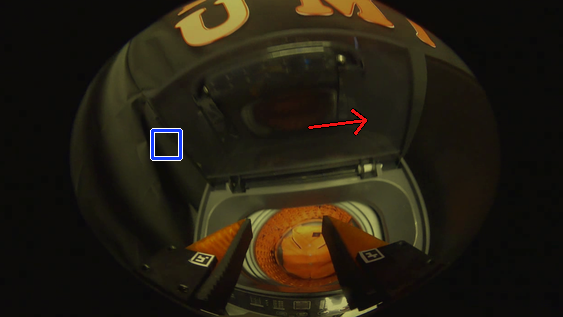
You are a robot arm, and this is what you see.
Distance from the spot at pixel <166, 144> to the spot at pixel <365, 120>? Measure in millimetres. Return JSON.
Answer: {"answer_mm": 747}
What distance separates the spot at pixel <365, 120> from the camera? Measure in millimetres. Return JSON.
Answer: {"answer_mm": 166}
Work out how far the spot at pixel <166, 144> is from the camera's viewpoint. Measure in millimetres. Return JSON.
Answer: {"answer_mm": 543}
